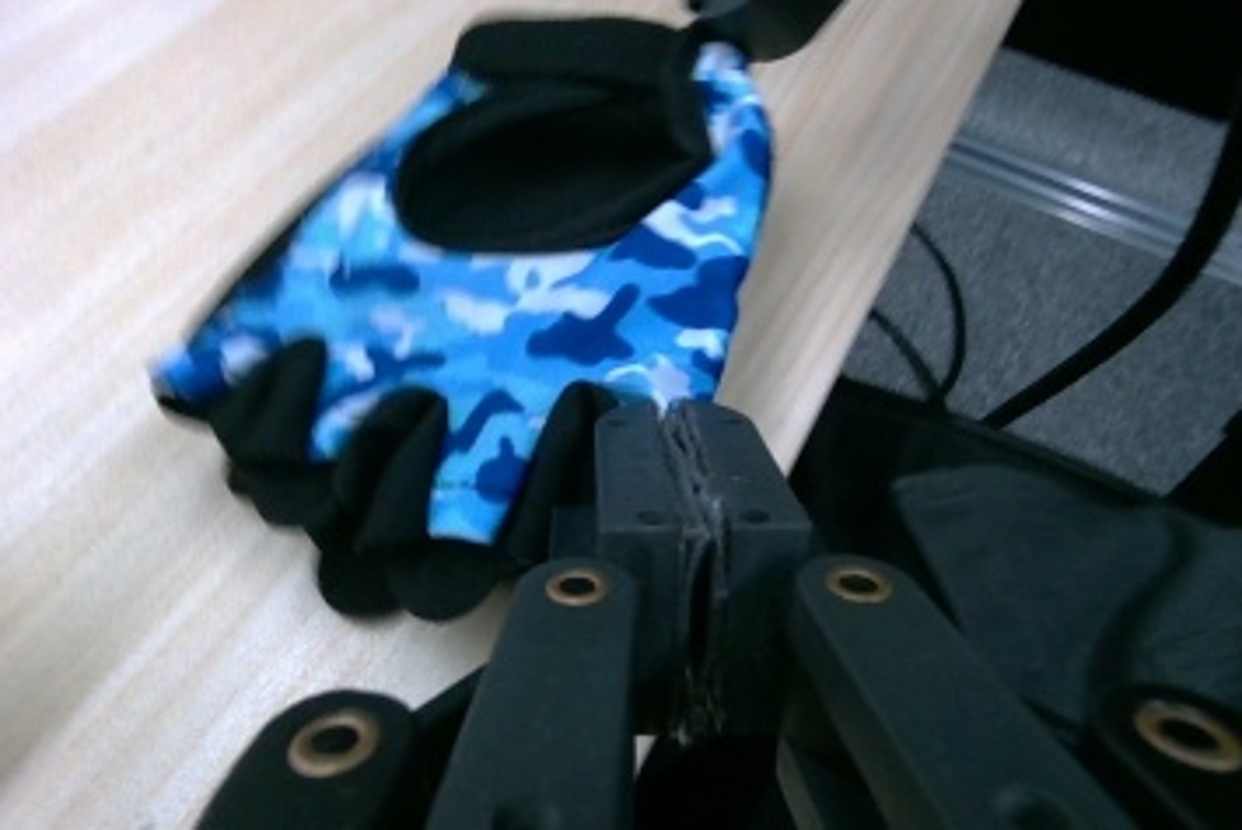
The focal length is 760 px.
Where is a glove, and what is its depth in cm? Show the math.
Location: (512, 260)
Opposite edges: (299, 523), (736, 55)
Size in pixels = √((736 - 299)² + (523 - 55)²) = 640 px
Real size ≈ 10.9 cm
Depth = focal length × real size / size in pixels = 760 × 10.9 / 640 = 12.9 cm
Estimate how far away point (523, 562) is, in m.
0.089
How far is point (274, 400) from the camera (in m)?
0.117
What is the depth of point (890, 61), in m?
0.208
